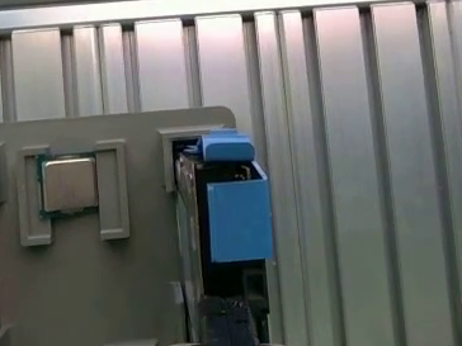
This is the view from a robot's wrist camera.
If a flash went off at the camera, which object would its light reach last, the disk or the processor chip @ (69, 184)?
The processor chip.
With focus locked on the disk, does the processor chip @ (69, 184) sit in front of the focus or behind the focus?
Behind the focus.
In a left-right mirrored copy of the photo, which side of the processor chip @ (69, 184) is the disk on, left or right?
Left.
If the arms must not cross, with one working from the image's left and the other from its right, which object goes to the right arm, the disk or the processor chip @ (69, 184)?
The disk.
